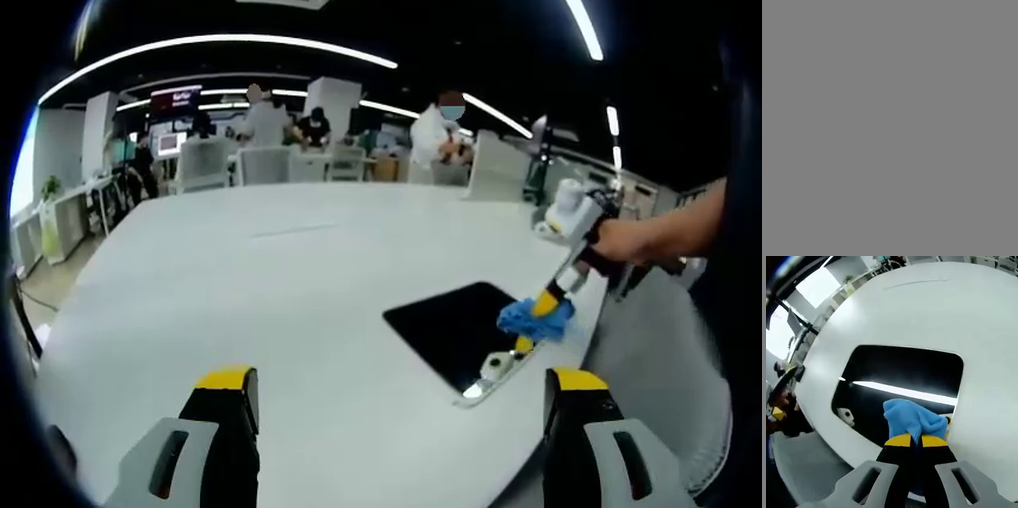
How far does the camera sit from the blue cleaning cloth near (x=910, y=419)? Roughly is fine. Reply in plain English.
Along the camera's viewing axis, the blue cleaning cloth near (x=910, y=419) is 11 cm out.
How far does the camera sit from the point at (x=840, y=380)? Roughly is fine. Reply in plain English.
Along the camera's viewing axis, the point at (x=840, y=380) is 23 cm out.
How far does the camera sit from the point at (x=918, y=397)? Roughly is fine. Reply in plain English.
Along the camera's viewing axis, the point at (x=918, y=397) is 14 cm out.
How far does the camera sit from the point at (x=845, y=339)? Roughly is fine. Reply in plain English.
Along the camera's viewing axis, the point at (x=845, y=339) is 30 cm out.
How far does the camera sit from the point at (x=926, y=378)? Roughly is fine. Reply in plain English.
Along the camera's viewing axis, the point at (x=926, y=378) is 14 cm out.
